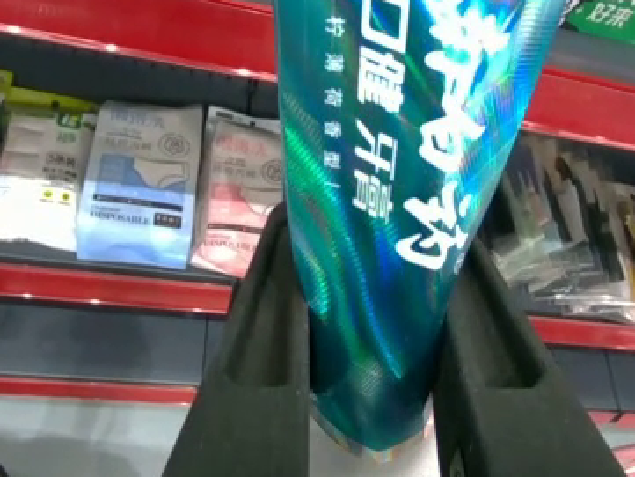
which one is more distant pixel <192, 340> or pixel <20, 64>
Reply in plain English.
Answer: Pixel <192, 340> sits farther back.
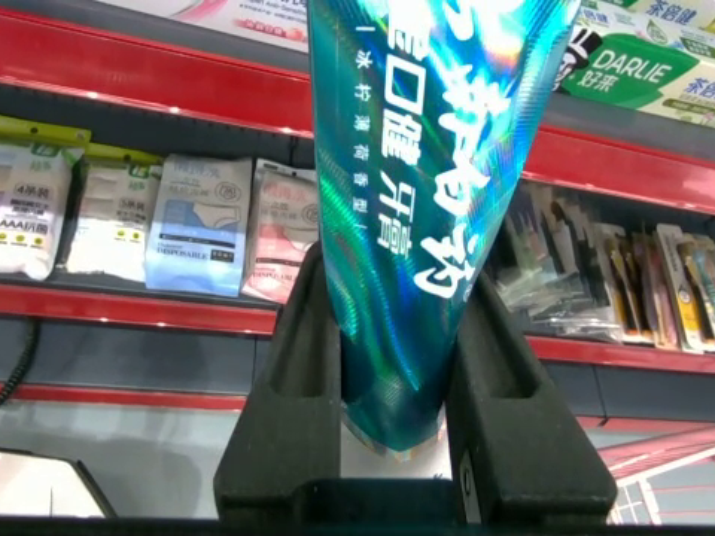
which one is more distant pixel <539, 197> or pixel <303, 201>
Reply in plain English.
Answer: Pixel <539, 197> sits farther back.
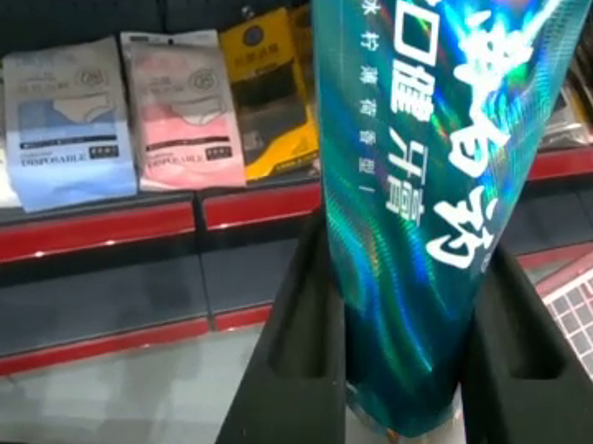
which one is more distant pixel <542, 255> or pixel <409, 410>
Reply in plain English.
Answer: Pixel <542, 255> sits farther back.
